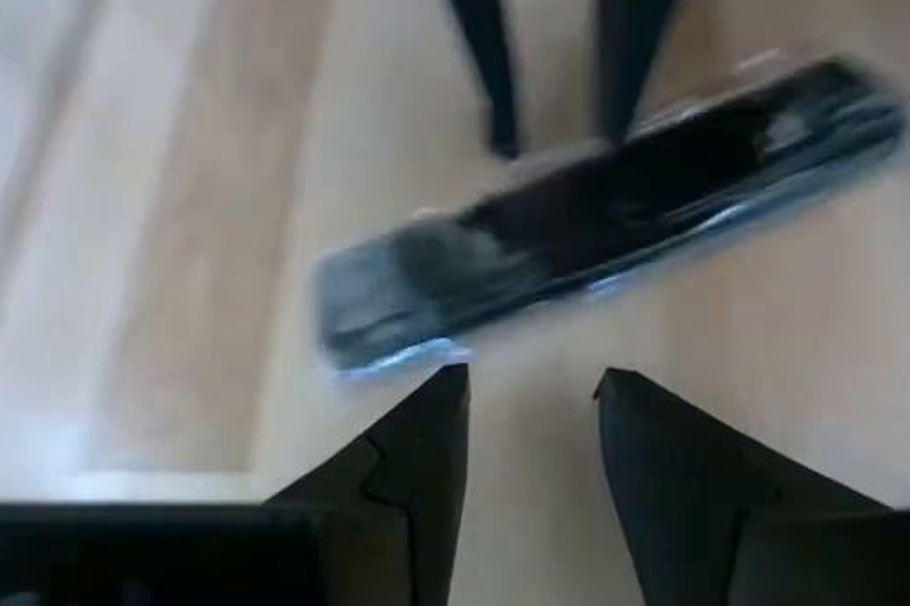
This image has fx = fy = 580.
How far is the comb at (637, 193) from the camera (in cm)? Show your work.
True size ≈ 13.0 cm
Edge pixels: (317, 331), (889, 86)
Apparent size = √((889 - 317)² + (331 - 86)²) = 622 px
Depth = focal length × true size / apparent size = 580 × 13.0 / 622 = 12.1 cm
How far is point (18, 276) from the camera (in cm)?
16.0
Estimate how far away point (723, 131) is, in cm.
12.3
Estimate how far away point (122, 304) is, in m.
0.147
